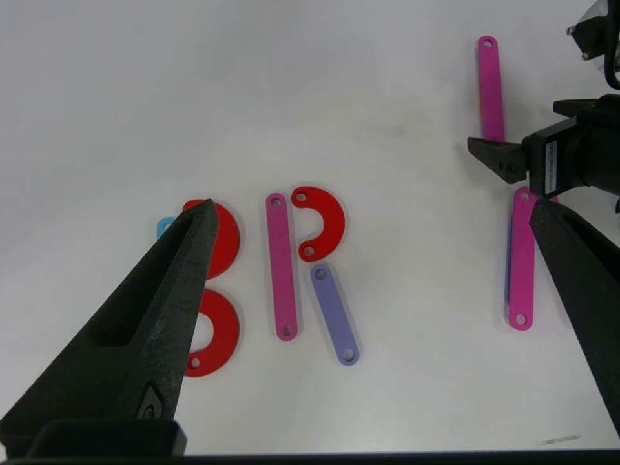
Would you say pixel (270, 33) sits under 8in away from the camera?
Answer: No.
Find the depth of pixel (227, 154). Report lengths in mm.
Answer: Maybe 402mm.
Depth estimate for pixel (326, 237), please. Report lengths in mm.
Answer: It's roughly 372mm from the lens.
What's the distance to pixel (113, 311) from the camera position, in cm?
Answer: Pixel (113, 311) sits about 8.6cm away.
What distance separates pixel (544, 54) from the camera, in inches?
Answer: 16.6in, roughly.
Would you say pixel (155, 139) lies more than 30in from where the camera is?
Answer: No.
